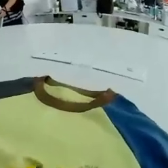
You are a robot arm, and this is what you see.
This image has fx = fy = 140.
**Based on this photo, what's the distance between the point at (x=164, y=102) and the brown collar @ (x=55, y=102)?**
19.7 centimeters

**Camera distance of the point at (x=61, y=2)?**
211.7 centimeters

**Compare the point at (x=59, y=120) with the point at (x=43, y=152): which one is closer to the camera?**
the point at (x=43, y=152)

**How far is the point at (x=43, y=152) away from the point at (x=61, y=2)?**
246.4 centimeters

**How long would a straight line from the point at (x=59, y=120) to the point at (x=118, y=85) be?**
14.0 centimeters

